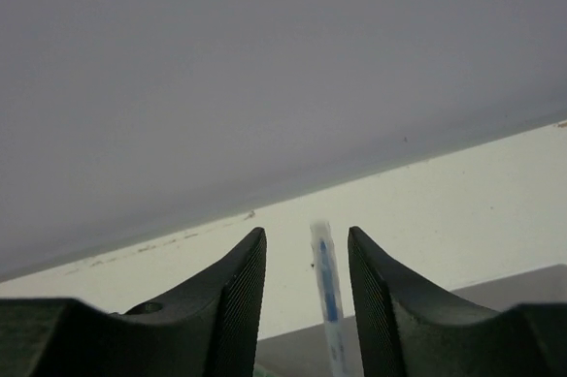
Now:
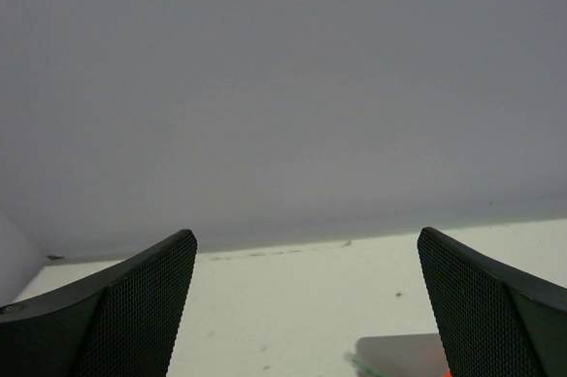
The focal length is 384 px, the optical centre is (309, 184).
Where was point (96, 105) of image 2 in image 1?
out of view
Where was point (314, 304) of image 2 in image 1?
hidden
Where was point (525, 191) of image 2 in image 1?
[443, 121]
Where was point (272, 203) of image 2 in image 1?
[152, 183]
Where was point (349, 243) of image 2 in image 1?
[252, 214]
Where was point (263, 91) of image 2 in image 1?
[94, 34]
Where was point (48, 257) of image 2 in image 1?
out of view
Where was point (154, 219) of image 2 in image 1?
[8, 229]
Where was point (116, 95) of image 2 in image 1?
out of view
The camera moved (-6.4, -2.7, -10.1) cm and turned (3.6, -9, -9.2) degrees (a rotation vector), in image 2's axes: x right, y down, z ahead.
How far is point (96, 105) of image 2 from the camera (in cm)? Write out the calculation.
Same point in image 1: out of view, so can't triangulate
Depth by eye: about 55.9 cm
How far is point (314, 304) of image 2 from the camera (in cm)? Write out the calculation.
Same point in image 1: hidden, so can't triangulate
Depth by eye: about 52.4 cm
